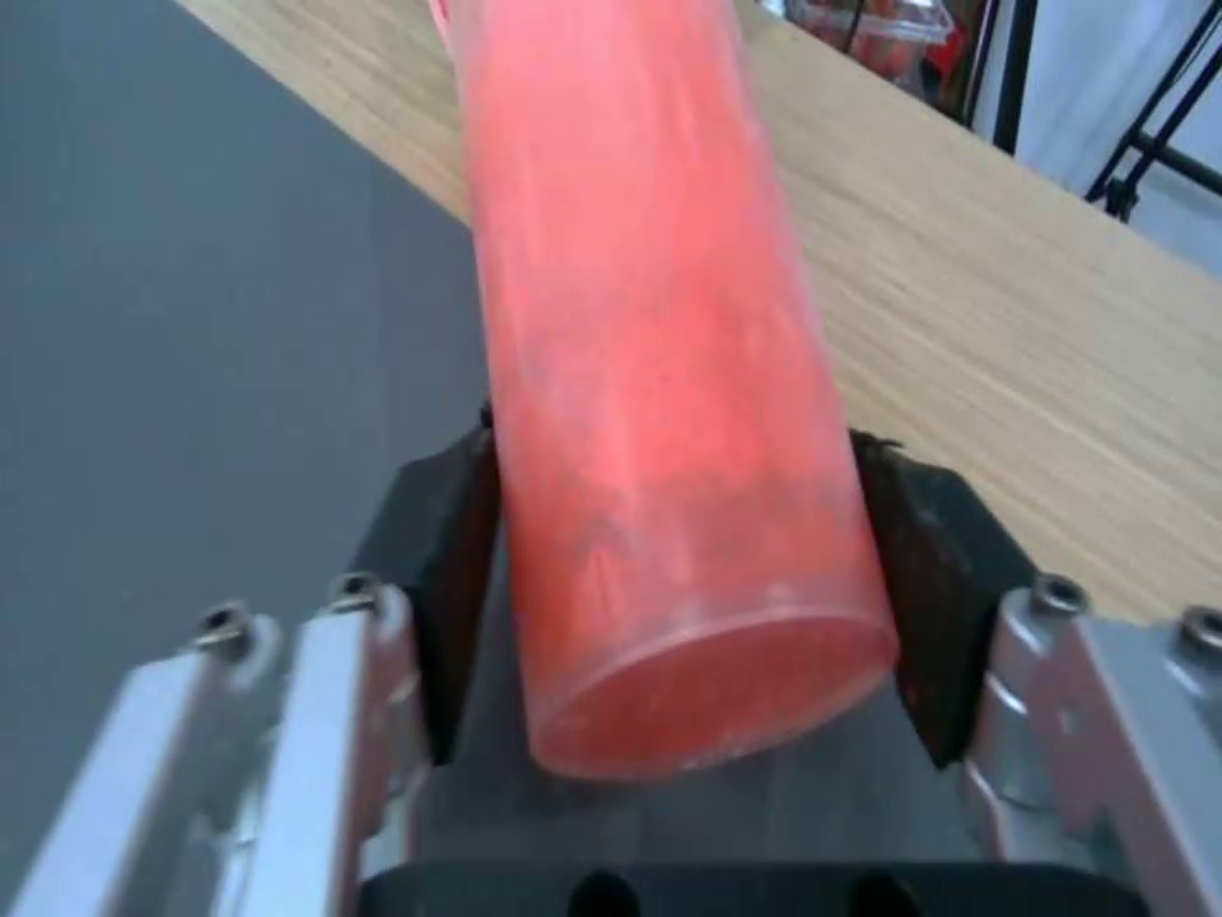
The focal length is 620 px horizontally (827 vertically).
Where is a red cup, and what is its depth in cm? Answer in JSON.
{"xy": [651, 357], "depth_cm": 10.2}
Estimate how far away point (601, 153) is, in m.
0.115
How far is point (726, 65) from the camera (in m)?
0.131
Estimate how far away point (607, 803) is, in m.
0.127
